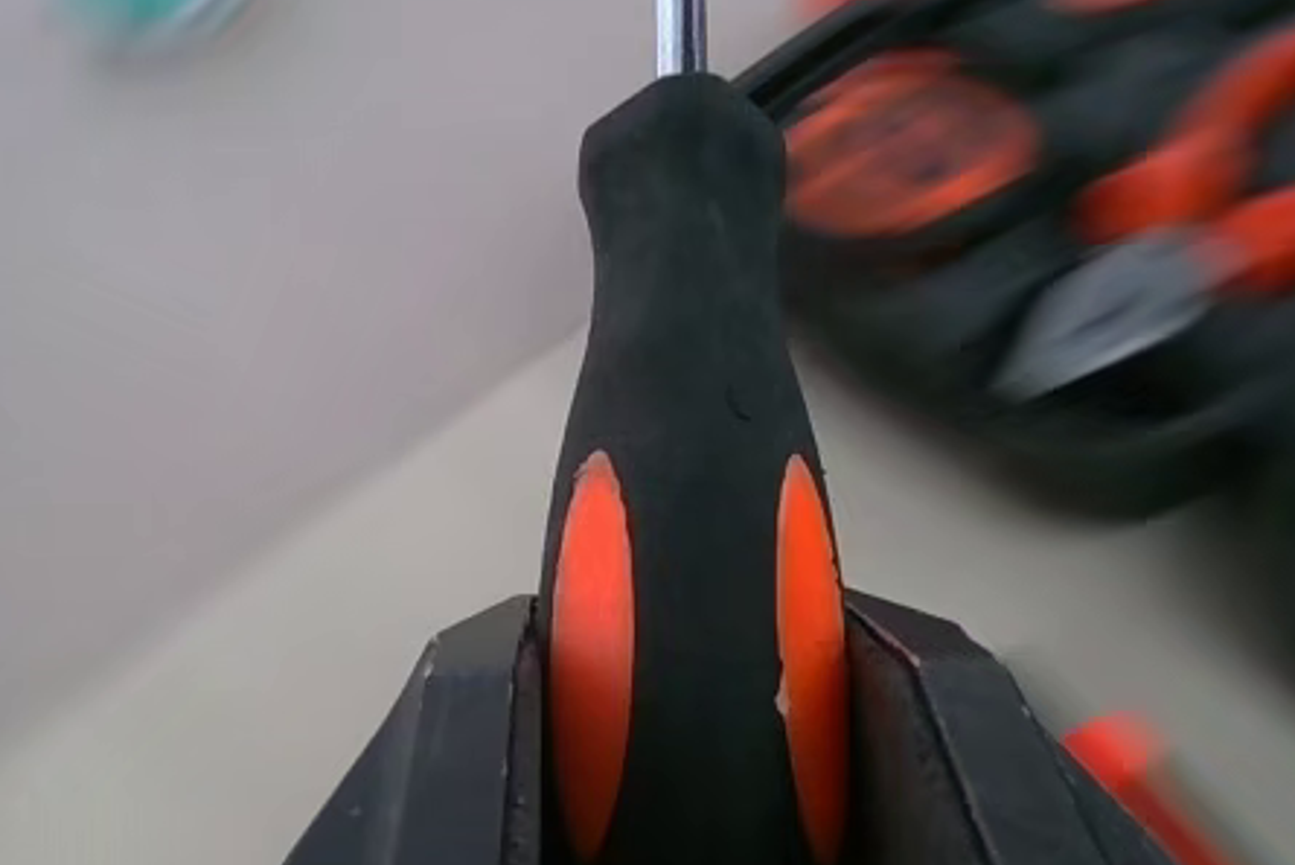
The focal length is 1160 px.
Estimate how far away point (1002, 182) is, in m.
0.241
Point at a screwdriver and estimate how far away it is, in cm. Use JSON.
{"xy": [688, 621], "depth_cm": 7.9}
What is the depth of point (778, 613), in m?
0.080
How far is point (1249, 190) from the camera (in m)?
0.231
